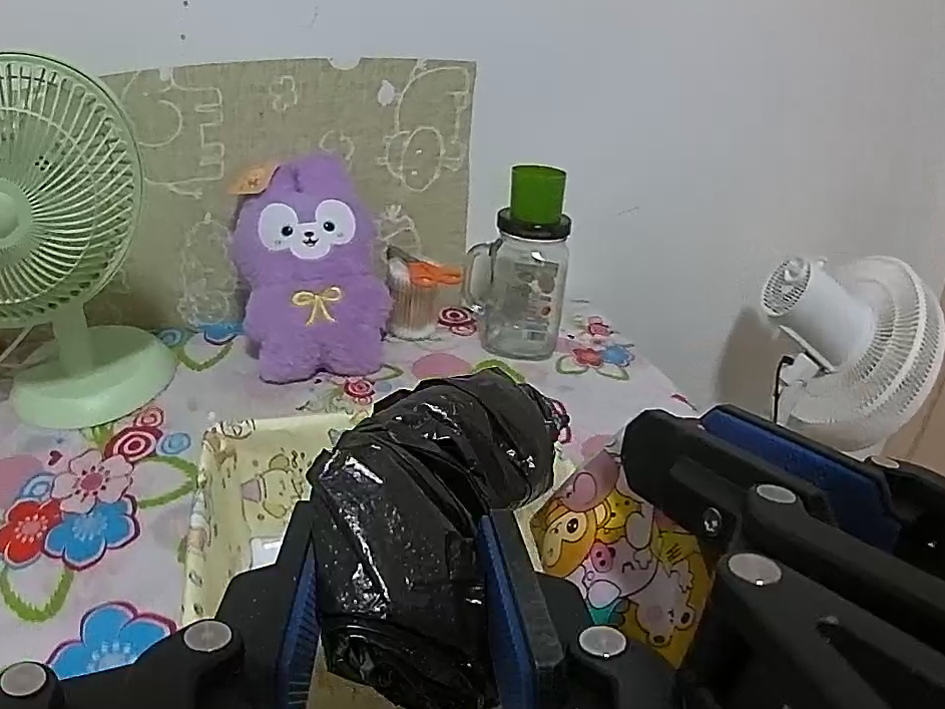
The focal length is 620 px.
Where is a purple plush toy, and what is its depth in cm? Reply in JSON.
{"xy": [308, 273], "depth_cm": 54.6}
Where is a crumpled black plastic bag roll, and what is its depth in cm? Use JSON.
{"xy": [427, 522], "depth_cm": 11.0}
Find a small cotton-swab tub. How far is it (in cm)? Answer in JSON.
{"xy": [416, 303], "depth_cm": 62.2}
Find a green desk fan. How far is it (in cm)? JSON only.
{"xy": [22, 233], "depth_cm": 36.6}
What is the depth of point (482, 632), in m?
0.100
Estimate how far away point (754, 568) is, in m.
0.063
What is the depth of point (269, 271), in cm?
55.2
